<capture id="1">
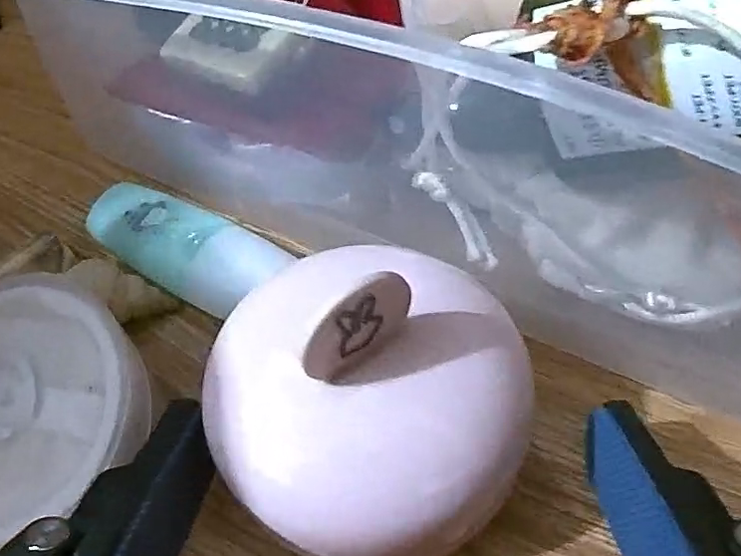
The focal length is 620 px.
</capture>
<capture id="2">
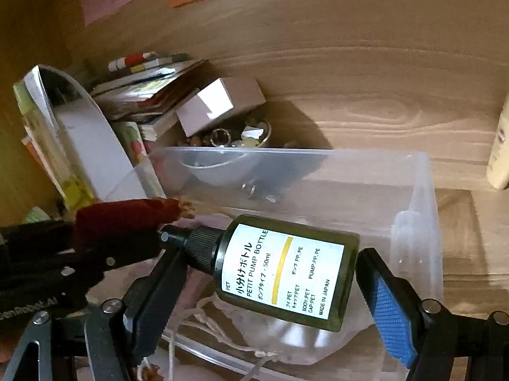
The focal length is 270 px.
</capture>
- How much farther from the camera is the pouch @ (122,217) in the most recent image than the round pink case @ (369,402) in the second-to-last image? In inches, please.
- 1.8in
